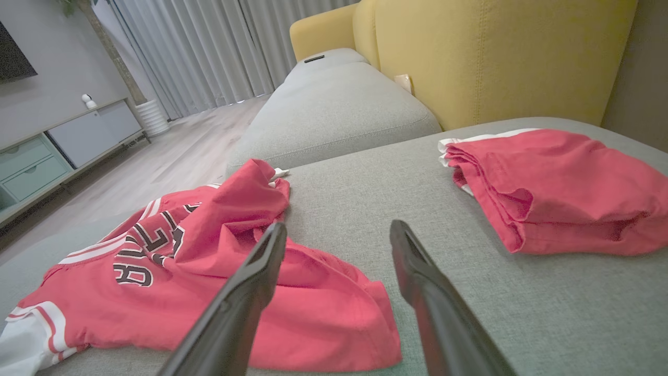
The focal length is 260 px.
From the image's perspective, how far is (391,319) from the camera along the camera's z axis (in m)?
0.174

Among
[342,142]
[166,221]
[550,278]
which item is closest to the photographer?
[550,278]

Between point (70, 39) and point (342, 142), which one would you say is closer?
point (342, 142)

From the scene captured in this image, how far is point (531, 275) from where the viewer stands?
0.590ft

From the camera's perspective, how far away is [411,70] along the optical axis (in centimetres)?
82.2

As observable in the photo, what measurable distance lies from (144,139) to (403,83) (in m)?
3.259

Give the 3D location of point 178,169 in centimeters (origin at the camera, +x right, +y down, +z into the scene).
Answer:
(-108.4, -27.1, 177.2)

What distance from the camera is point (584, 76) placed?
0.464 m

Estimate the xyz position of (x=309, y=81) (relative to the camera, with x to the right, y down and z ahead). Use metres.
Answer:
(-0.109, -0.552, 1.111)

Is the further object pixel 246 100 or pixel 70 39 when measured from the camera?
pixel 246 100

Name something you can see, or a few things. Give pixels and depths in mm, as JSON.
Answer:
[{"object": "low cabinet", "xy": [52, 152], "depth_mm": 1755}]

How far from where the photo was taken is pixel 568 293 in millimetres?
165

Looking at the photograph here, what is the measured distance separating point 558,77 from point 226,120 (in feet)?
9.417

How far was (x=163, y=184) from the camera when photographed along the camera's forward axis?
1.617 meters

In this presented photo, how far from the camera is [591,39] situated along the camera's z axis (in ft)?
1.402

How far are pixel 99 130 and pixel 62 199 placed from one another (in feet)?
2.107

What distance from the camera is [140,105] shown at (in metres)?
2.772

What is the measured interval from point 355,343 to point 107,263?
0.317 m
